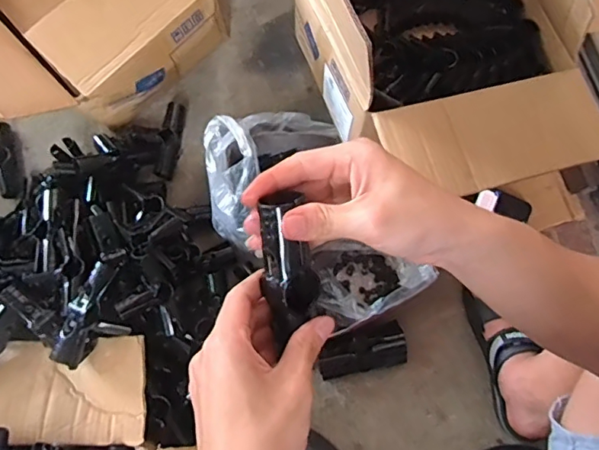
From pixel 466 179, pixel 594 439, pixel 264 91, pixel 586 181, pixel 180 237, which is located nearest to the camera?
pixel 594 439

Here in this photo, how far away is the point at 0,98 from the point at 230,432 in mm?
624

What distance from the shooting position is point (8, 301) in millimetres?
659

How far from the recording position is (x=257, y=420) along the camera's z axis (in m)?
0.296

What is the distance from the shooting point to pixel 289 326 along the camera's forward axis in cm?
36.1

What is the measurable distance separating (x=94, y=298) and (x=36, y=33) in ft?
1.490

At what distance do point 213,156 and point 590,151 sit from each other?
51.5 centimetres

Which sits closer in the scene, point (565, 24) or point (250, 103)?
point (565, 24)

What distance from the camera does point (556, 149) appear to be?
659 mm

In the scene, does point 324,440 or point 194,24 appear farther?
point 194,24

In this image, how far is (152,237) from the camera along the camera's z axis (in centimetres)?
71.5

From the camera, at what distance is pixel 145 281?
0.679 meters

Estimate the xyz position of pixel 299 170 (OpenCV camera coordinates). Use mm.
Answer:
(0, -37, 346)

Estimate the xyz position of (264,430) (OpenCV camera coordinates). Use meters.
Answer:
(-0.020, 0.118, 0.293)

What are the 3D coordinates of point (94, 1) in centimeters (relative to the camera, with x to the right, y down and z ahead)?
(-32.8, -35.8, 81.9)

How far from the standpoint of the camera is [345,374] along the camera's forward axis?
0.777 meters

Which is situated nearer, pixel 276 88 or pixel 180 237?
pixel 180 237

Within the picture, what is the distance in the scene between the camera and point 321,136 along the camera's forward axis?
2.685 feet

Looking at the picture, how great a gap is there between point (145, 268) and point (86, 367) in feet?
0.514

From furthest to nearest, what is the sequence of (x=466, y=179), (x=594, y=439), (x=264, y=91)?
(x=264, y=91) → (x=466, y=179) → (x=594, y=439)

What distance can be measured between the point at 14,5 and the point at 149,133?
0.342m

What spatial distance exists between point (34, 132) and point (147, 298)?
444mm

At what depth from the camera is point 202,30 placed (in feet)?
2.813
